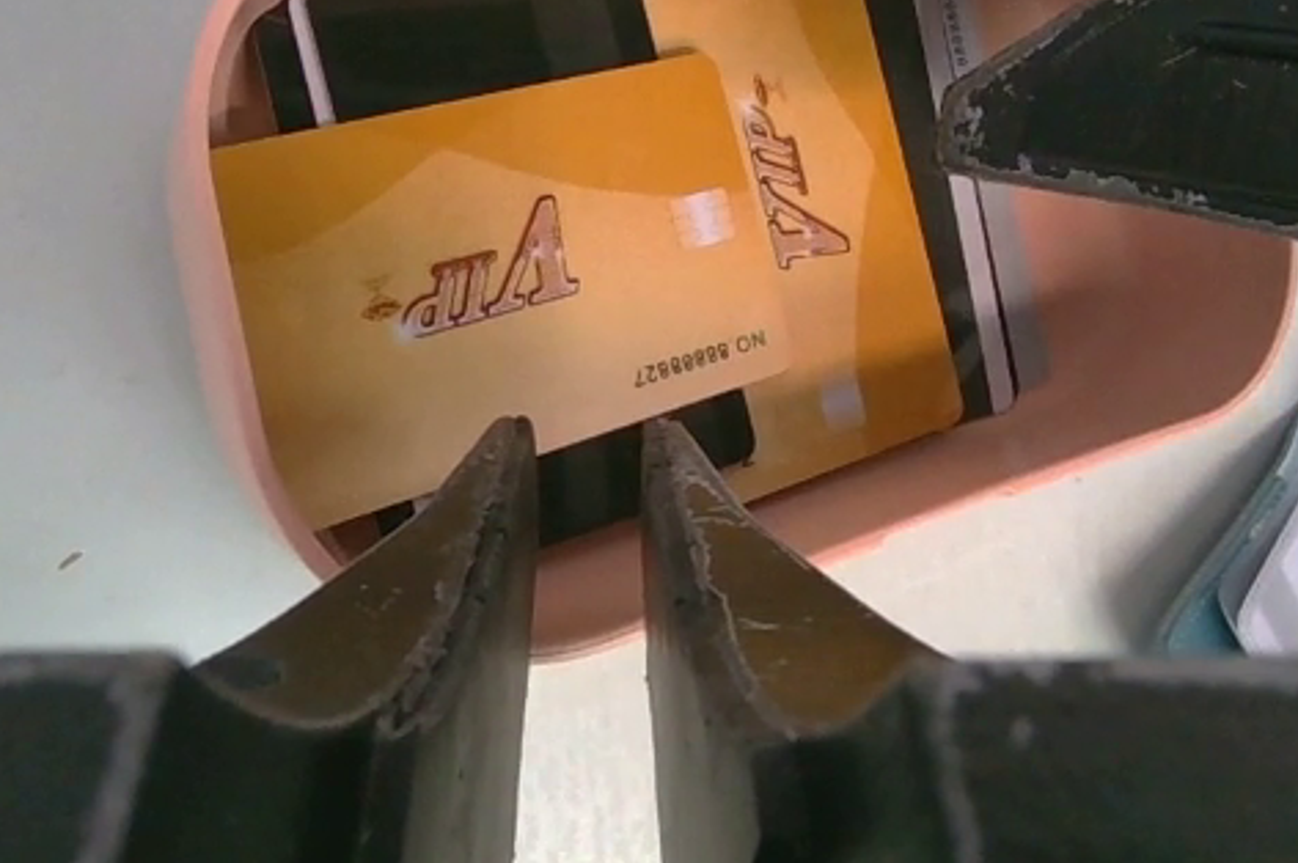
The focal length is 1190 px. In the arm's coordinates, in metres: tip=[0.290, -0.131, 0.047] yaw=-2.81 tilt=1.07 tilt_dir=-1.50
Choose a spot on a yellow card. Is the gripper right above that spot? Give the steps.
Yellow card: pixel (499, 248)
Going straight down, the gripper lands at: (472, 450)
Error right in the image ≈ -0.003 m
Error up in the image ≈ 0.029 m
Image right, in the arm's axes = (cos(yaw), sin(yaw)) = (cos(-2.81), sin(-2.81)) = (-0.946, -0.326)
Image up, in the arm's axes = (-sin(yaw), cos(yaw)) = (0.326, -0.946)
Move = error right × image right + error up × image up = -0.003 × (-0.946, -0.326) + 0.029 × (0.326, -0.946) = (0.012, -0.026) m
Goal = tip + move = (0.290, -0.131) + (0.012, -0.026) = (0.302, -0.157) m
Length of the move = √(0.012² + (-0.026)²) = 0.029 m
Lined up (within 0.02 m)? 0.029 ≥ 0.02, so no
